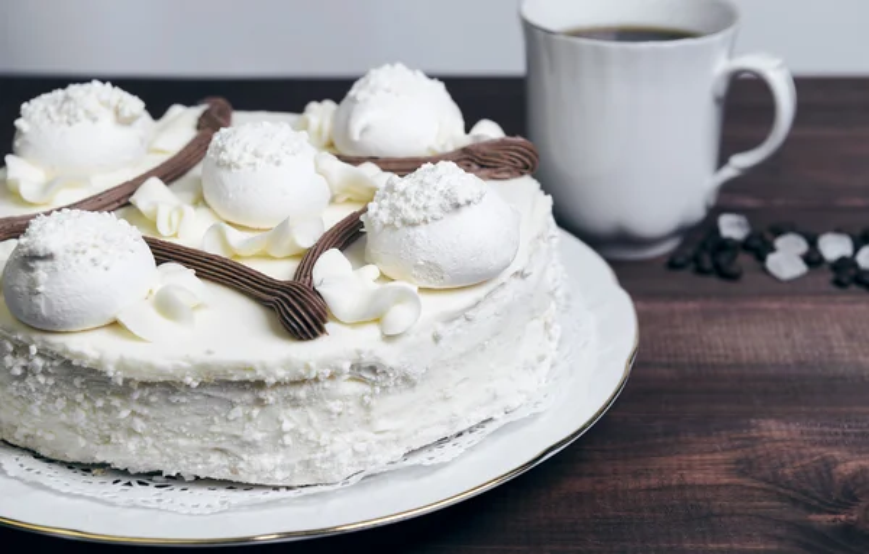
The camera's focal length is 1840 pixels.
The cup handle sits 751mm from the camera.
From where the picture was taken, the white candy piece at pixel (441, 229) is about 593mm away.
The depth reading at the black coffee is 773mm.
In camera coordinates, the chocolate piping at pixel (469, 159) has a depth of 672mm.
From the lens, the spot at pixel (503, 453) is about 604mm away.
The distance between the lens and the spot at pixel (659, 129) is 743mm.
